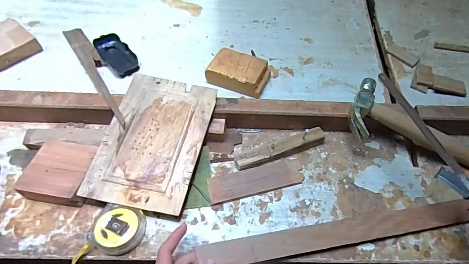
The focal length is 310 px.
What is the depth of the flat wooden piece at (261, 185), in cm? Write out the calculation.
Opposite edges: (209, 192), (298, 170)
True span ≈ 14.7 cm
Span in the image = √((298 − 209)² + (192 − 170)²) = 92 px
Distance = focal length × true span ÷ span in the image = 310 × 14.7 ÷ 92 = 49.5 cm
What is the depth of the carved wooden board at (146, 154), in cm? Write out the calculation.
Opposite edges: (168, 79), (126, 206)
True span ≈ 20.8 cm
Span in the image = √((168 − 126)² + (206 − 79)²) = 134 px
Distance = focal length × true span ÷ span in the image = 310 × 20.8 ÷ 134 = 48.1 cm
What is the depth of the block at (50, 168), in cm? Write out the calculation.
Opposite edges: (14, 187), (84, 199)
True span ≈ 10.9 cm
Span in the image = √((84 − 14)² + (199 − 187)²) = 71 px
Distance = focal length × true span ÷ span in the image = 310 × 10.9 ÷ 71 = 47.6 cm
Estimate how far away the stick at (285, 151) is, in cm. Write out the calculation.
Opposite edges: (236, 163), (323, 133)
True span ≈ 15.8 cm
Span in the image = √((323 − 236)² + (163 − 133)²) = 92 px
Distance = focal length × true span ÷ span in the image = 310 × 15.8 ÷ 92 = 53.2 cm
